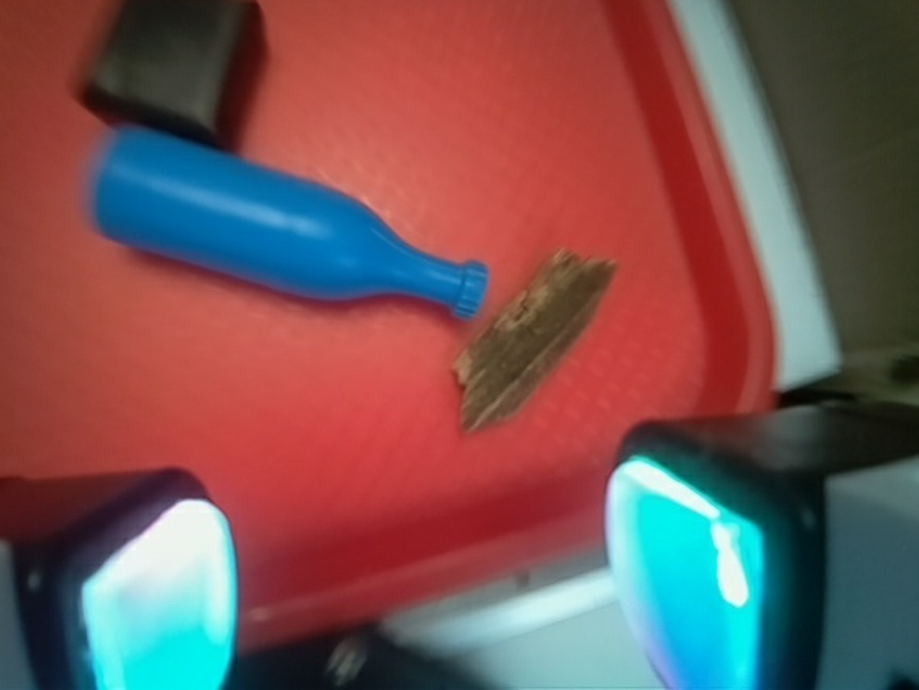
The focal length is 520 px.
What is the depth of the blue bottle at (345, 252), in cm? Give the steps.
Real size ≈ 13.1 cm
Edges: (95, 174), (483, 296)
Size in pixels = √((483 - 95)² + (296 - 174)²) = 407 px
Depth = focal length · real size / size in pixels = 520 · 13.1 / 407 = 16.7 cm
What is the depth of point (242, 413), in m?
0.185
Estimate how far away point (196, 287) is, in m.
0.187
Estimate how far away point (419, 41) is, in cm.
21.0
